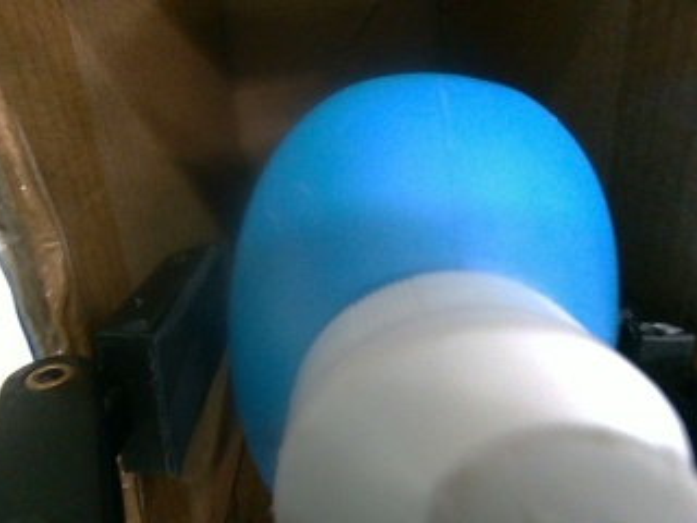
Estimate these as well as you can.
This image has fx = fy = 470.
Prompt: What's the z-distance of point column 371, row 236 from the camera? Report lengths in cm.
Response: Roughly 7.3 cm

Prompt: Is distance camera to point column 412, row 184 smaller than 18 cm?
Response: Yes

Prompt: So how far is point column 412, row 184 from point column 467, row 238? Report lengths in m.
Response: Roughly 0.012 m

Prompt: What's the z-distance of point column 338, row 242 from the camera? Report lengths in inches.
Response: Roughly 2.9 in

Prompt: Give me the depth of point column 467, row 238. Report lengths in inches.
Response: Roughly 2.9 in

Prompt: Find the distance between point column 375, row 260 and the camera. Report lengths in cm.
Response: Roughly 7.3 cm

